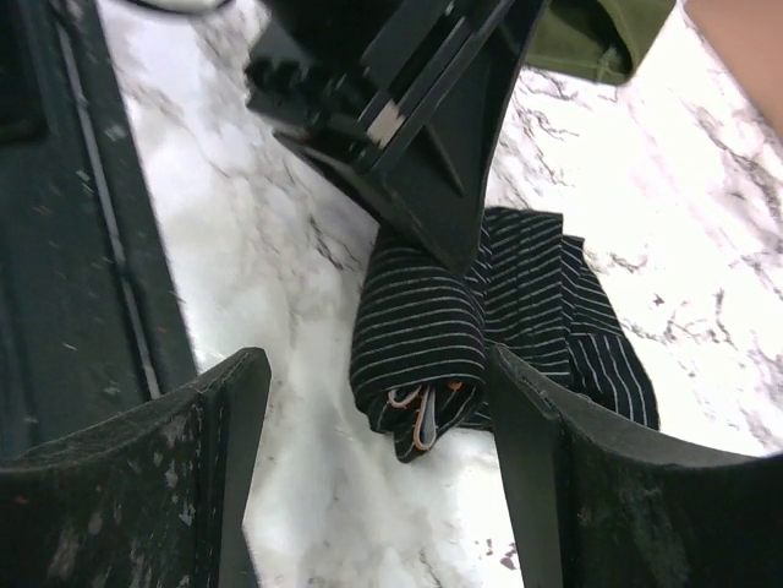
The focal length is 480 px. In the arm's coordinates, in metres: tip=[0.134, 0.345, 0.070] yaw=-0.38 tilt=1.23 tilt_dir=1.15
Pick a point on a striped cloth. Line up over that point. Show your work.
Striped cloth: pixel (529, 297)
Going straight down, the gripper lands at: (373, 369)
Error right in the image ≈ 0.066 m
Error up in the image ≈ 0.036 m
Image right, in the arm's axes = (cos(yaw), sin(yaw)) = (cos(-0.38), sin(-0.38)) = (0.929, -0.371)
Image up, in the arm's axes = (-sin(yaw), cos(yaw)) = (0.371, 0.929)
Move = error right × image right + error up × image up = 0.066 × (0.929, -0.371) + 0.036 × (0.371, 0.929) = (0.075, 0.009) m
Target = tip + move = (0.134, 0.345) + (0.075, 0.009) = (0.209, 0.354) m
Length of the move = √(0.075² + 0.009²) = 0.076 m
Already lined up (within 0.02 m)? 0.076 ≥ 0.02, so no
